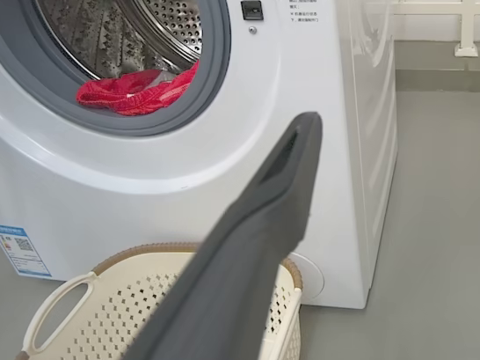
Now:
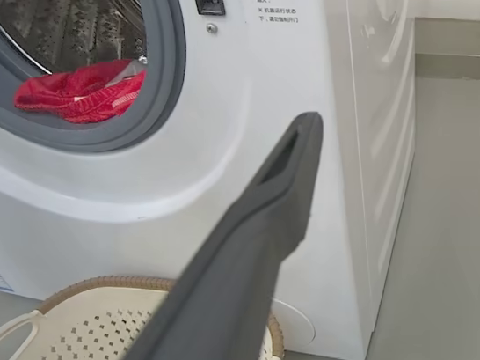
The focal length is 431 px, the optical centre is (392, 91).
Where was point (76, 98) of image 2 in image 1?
[128, 95]
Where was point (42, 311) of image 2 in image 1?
[97, 272]
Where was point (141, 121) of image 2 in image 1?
[190, 106]
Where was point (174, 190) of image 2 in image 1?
[212, 163]
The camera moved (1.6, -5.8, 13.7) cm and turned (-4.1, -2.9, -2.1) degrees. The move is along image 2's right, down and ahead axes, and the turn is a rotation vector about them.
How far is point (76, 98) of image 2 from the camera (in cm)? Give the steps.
In image 1: (128, 95)
Lens distortion: small
With the camera's turn undone = (128, 95) rotated by (4.1, 2.9, 2.1) degrees = (157, 55)
Disparity in x = 157 - 76 = 81 px
Pixels from centre = 157 - 392 = -235 px
Depth = (focal length * move right - pixels from centre * move ahead) / disparity = (431 * 1.6 - (-235) * 13.7) / 81 = (689.6 - (-3219.5)) / 81 = 3909.1 / 81 = 48.3 cm
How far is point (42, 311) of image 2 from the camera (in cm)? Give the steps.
In image 1: (97, 272)
Lens distortion: too large to triangulate
Depth by eye ~ 47.0 cm
